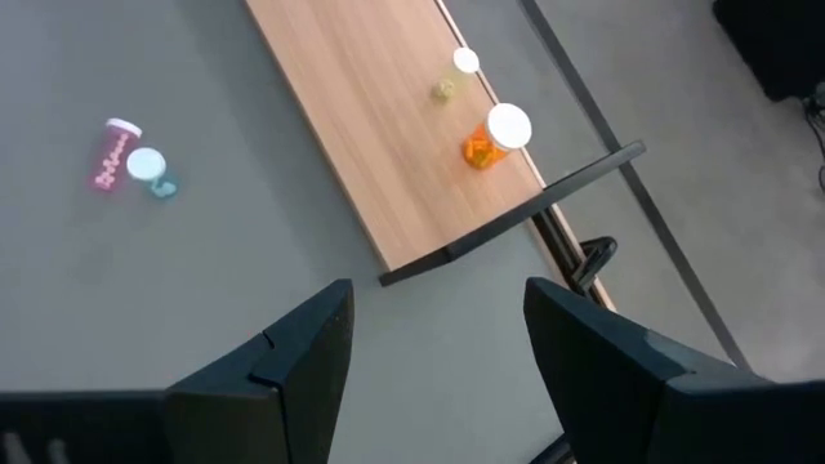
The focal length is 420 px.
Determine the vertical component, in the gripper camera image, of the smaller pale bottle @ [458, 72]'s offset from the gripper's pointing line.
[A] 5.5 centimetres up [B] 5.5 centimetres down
[A] 5.5 centimetres up
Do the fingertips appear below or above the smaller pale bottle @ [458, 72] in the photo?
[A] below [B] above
[A] below
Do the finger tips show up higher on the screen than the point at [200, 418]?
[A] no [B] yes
[B] yes
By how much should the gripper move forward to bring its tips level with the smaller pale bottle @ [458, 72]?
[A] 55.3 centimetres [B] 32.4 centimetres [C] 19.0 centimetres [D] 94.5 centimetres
[B] 32.4 centimetres
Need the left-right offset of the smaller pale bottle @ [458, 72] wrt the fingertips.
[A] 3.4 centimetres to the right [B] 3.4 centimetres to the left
[A] 3.4 centimetres to the right
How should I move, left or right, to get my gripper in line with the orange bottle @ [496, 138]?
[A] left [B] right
[B] right
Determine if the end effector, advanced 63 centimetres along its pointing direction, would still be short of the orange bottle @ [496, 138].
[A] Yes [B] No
[B] No
